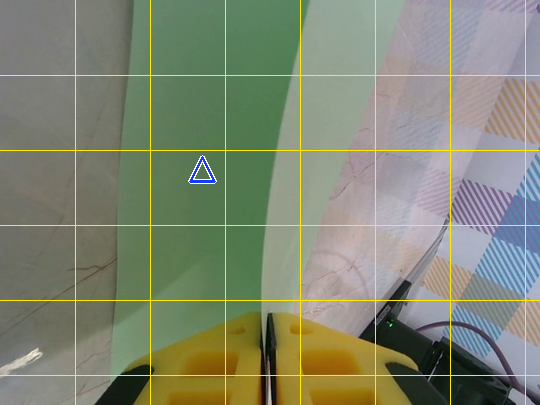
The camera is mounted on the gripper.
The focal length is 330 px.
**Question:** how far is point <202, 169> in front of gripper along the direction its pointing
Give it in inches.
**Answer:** 0.7 in

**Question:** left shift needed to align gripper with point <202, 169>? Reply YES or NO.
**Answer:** YES

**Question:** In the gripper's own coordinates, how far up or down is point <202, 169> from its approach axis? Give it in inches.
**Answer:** 1.6 in up

